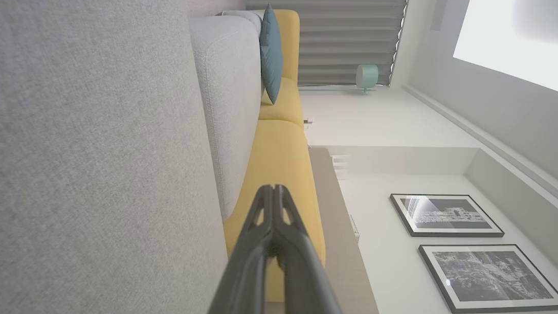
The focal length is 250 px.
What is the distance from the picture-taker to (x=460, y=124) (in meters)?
2.53

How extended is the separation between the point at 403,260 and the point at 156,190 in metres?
1.58

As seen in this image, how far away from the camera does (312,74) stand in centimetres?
377.0

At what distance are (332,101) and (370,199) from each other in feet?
5.33

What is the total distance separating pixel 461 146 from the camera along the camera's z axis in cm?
214.2

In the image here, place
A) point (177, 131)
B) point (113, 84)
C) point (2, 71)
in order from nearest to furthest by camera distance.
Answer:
point (2, 71), point (113, 84), point (177, 131)

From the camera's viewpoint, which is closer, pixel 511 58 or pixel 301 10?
pixel 511 58

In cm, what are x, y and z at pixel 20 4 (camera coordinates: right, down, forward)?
(-12.8, -7.6, 11.6)

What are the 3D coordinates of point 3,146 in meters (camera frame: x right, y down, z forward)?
(-0.129, -0.006, 0.108)

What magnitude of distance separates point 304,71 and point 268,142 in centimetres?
260.9

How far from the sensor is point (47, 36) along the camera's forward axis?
13.1 centimetres

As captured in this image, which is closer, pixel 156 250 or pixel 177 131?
pixel 156 250

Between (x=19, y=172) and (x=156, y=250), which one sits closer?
(x=19, y=172)

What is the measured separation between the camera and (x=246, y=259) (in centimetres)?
6.7

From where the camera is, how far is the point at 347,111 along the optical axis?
2.86 meters

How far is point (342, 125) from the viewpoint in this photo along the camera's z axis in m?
2.50

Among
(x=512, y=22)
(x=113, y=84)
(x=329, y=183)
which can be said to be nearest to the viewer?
(x=113, y=84)

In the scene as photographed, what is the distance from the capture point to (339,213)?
1388 mm

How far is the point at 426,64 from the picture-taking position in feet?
11.02

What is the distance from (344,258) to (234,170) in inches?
27.27

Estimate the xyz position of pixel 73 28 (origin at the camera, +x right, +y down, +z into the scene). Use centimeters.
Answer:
(-12.5, -7.9, 14.8)

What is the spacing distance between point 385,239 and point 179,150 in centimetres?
161.4

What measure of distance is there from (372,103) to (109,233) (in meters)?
3.30
